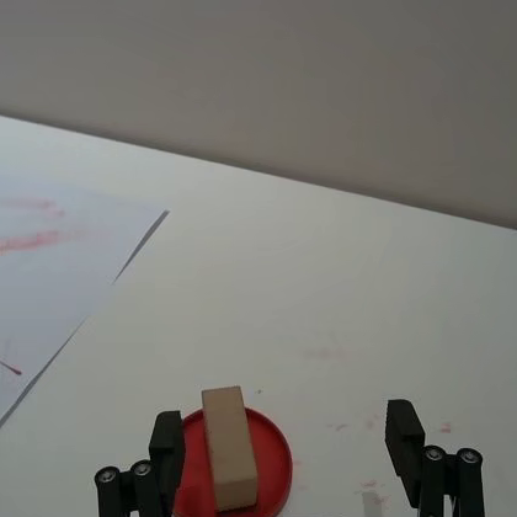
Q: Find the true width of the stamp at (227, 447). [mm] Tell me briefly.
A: The stamp at (227, 447) is approximately 18 millimeters in width.
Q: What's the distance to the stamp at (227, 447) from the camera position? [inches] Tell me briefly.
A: Measured from the camera, the stamp at (227, 447) is 8 inches away.
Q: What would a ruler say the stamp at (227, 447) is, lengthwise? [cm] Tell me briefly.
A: The physical length of the stamp at (227, 447) comes to roughly 5 centimeters.
